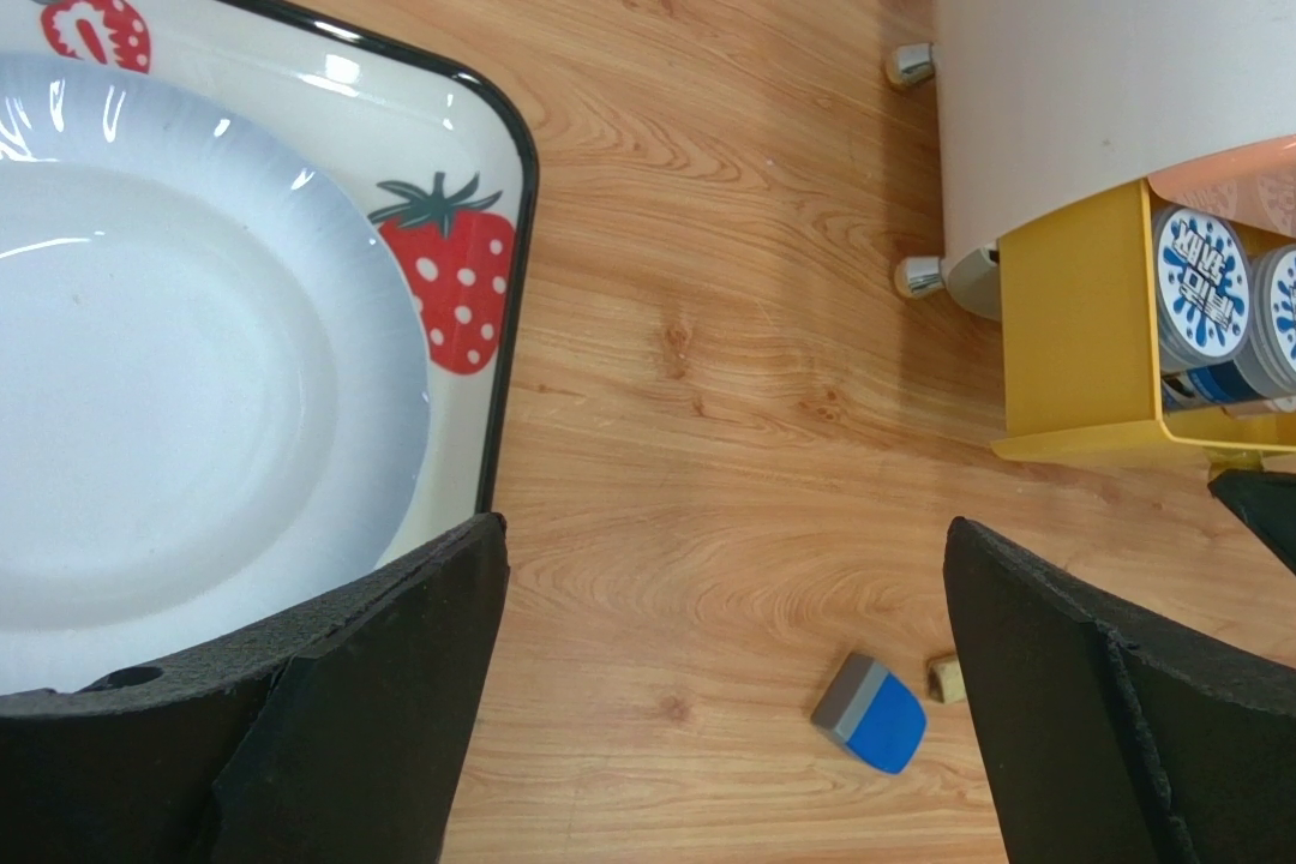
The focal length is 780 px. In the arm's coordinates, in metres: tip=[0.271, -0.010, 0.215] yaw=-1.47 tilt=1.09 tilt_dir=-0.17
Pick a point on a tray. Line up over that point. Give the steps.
Tray: pixel (513, 234)
Spot straight below the gripper: (508, 547)
Gap right in the image ≈ -0.009 m
Gap up in the image ≈ 0.134 m
Image right, in the arm's axes = (cos(yaw), sin(yaw)) = (cos(-1.47), sin(-1.47)) = (0.101, -0.995)
Image up, in the arm's axes = (-sin(yaw), cos(yaw)) = (0.995, 0.101)
Move = gap right · image right + gap up · image up = -0.009 · (0.101, -0.995) + 0.134 · (0.995, 0.101) = (0.132, 0.022) m
New position = tip + move = (0.271, -0.010) + (0.132, 0.022) = (0.403, 0.012) m
Length of the move = √(0.132² + 0.022²) = 0.134 m
Already lined up (within 0.02 m)? 0.134 ≥ 0.02, so no
